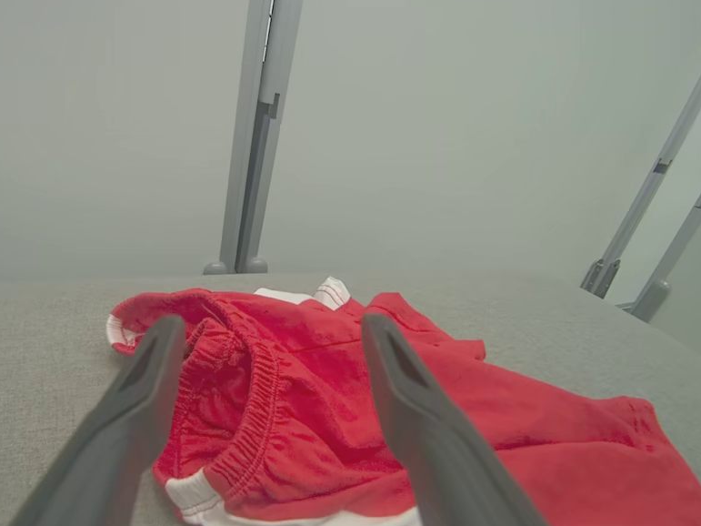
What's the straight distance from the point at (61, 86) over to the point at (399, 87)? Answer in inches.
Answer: 18.5 inches
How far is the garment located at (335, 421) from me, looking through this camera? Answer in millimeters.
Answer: 221 millimeters
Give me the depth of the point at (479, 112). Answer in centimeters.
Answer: 80.5 centimeters
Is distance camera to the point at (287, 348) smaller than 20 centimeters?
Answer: No
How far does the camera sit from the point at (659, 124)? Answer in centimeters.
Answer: 107.9 centimeters
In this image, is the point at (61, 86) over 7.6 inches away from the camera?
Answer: Yes
